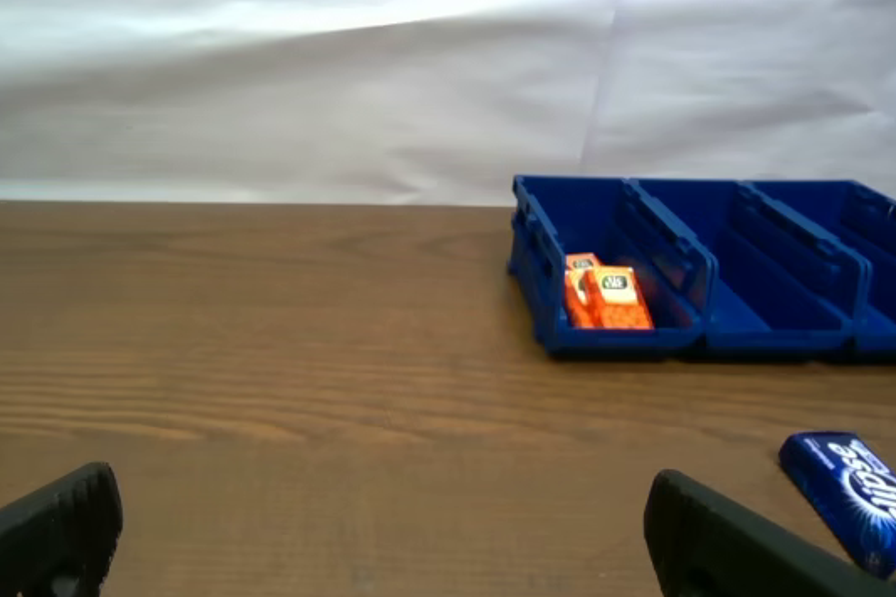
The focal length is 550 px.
Is the gripper to the left of the blue plastic three-bin tray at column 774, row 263 in the image? Yes or no?
Yes

Sideways distance, fingertips to the orange box at column 612, row 291?
Right 15.3 cm

Moving forward 80 cm along where it's aimed, does the hand stay short of the blue plastic three-bin tray? Yes or no?
No

distance from camera to the orange box at column 612, row 291?
38.6 cm

